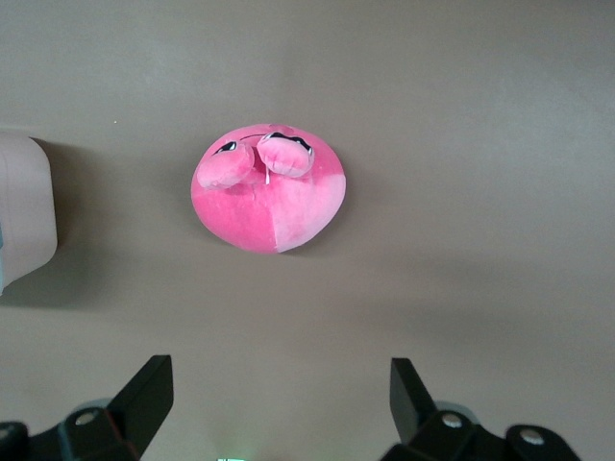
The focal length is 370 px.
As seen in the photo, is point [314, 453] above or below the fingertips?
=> Below.
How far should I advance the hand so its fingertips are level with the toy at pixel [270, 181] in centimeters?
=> Around 23.4 cm.
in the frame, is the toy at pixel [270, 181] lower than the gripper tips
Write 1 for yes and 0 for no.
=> 0.
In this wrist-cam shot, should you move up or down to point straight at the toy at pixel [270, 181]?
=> Up.
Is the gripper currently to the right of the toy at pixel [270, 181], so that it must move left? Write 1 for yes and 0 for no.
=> 1
